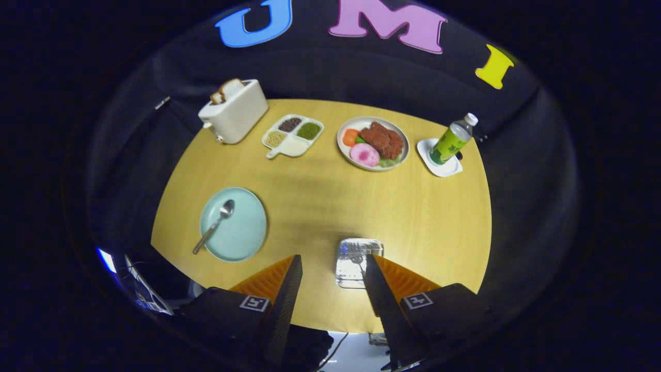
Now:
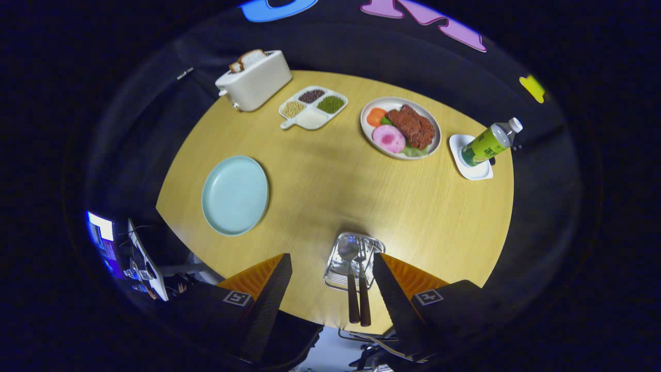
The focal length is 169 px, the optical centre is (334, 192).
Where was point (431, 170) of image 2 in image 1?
[406, 176]
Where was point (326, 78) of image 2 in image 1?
[301, 106]
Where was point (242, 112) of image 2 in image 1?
[226, 145]
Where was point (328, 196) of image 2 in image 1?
[321, 213]
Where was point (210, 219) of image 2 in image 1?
[211, 248]
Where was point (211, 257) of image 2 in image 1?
[218, 282]
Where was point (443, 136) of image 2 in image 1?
[411, 143]
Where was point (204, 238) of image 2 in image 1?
[208, 268]
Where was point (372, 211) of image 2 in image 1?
[362, 221]
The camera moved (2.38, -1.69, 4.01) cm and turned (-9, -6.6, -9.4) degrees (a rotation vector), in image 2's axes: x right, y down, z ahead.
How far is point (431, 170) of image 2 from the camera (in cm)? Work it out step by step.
Match in image 1: (406, 176)
Lens distortion: too large to triangulate
Depth by eye ≈ 33.4 cm
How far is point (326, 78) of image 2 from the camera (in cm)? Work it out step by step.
Match in image 1: (301, 106)
Lens distortion: too large to triangulate
Depth by eye ≈ 44.0 cm
